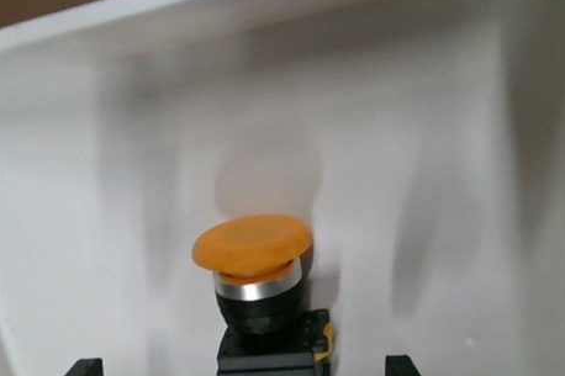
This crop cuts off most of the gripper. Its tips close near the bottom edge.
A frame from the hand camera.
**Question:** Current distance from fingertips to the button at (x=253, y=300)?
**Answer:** around 0.031 m

